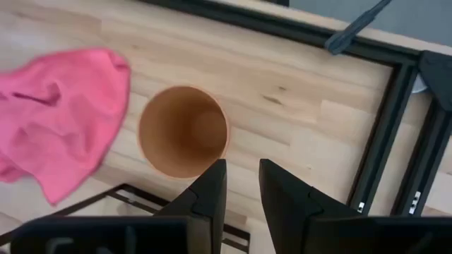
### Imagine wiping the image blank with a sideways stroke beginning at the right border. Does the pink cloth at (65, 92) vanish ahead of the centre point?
No

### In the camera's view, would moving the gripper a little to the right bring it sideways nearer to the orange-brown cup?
No

